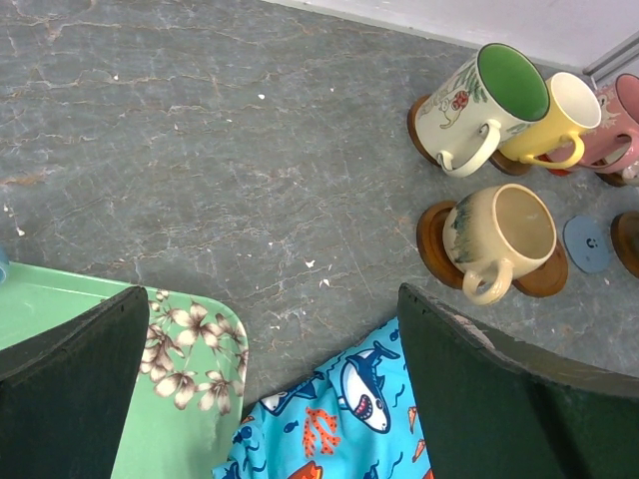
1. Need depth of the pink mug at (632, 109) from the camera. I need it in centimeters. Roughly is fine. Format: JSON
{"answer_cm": 54}
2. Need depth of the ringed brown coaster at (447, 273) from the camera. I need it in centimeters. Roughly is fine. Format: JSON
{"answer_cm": 49}
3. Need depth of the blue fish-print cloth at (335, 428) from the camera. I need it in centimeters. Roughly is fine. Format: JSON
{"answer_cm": 37}
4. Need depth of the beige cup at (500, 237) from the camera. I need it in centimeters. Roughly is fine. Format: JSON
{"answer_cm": 42}
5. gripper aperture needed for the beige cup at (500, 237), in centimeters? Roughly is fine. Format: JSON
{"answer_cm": 11}
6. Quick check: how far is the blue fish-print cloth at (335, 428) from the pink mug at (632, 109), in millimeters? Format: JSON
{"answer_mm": 538}
